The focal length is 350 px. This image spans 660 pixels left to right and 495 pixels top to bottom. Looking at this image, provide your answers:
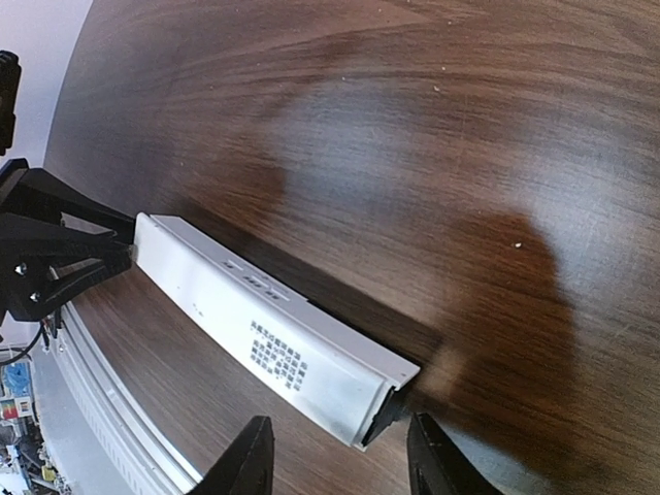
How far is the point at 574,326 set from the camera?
0.087 metres

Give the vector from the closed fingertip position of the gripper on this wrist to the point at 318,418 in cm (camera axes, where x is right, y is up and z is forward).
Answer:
(-0.7, -0.1, 1.2)

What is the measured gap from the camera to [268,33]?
15.6cm

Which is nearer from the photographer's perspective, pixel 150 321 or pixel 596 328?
pixel 596 328

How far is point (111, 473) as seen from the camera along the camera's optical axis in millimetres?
277

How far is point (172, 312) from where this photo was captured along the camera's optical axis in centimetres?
19.2

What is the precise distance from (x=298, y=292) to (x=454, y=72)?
0.103 metres

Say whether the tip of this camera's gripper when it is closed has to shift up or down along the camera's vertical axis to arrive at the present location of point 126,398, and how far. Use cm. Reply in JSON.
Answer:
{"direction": "down", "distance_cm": 7.3}

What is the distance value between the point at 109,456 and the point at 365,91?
408mm

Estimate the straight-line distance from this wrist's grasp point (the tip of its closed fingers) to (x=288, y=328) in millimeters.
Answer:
37

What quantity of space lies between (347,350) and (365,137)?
0.076 m

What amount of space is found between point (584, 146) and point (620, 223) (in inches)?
1.01

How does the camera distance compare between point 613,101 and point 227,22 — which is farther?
point 227,22

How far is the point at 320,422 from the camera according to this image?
0.339 ft

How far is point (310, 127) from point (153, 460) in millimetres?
270

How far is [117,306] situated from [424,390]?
243 mm

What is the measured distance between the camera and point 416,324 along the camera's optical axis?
0.115 metres

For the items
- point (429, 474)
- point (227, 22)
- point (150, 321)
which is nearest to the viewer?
point (429, 474)

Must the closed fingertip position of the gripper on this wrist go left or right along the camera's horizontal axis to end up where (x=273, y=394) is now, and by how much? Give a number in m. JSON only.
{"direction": "left", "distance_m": 0.030}

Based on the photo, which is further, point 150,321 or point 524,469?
point 150,321

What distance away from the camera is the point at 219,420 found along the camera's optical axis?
0.171m

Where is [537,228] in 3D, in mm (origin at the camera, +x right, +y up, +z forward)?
(62, 5, 94)

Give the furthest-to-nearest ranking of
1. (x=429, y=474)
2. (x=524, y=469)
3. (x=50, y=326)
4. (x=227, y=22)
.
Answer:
(x=50, y=326), (x=227, y=22), (x=524, y=469), (x=429, y=474)

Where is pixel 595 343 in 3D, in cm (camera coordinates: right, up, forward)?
(7.9, -3.0, 8.3)

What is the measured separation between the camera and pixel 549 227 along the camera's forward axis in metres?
0.092

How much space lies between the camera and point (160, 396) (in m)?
0.205

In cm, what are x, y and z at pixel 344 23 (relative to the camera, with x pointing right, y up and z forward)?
(0.4, 9.7, 13.2)
